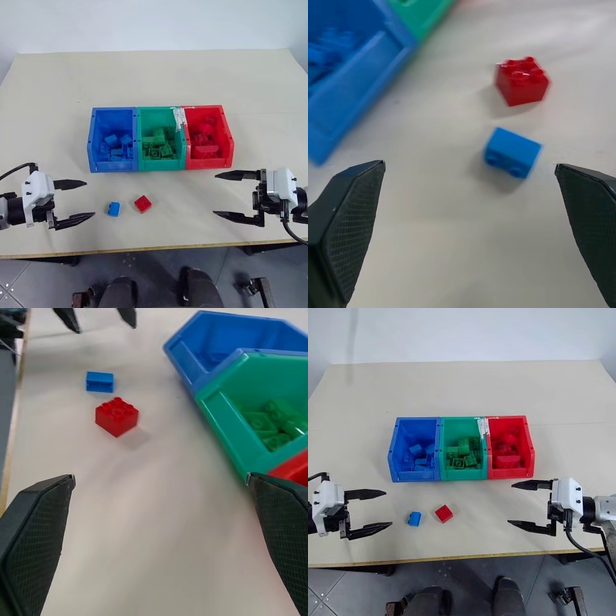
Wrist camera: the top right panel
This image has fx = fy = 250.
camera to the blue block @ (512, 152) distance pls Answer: 0.158 m
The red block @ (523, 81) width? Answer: 0.040 m
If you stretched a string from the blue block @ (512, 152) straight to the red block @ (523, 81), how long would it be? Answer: 0.064 m
